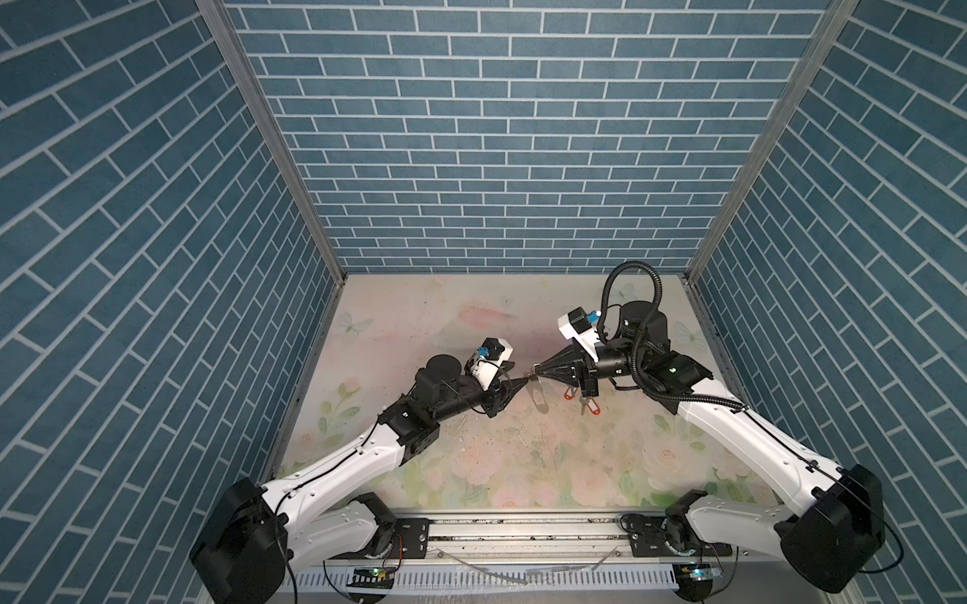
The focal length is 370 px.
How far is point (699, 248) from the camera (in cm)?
119.3
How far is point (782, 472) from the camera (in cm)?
43.8
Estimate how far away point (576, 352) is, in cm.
63.4
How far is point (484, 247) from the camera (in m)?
1.19
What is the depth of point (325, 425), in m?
0.91
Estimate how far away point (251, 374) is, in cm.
83.5
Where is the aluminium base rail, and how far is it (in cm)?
(598, 535), 76.9 cm
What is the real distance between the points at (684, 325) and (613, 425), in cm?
41.5
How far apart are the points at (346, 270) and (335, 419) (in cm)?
54.4
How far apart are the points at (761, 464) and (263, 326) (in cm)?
99.4
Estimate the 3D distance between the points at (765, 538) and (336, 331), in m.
1.06
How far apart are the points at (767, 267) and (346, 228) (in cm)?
116.1
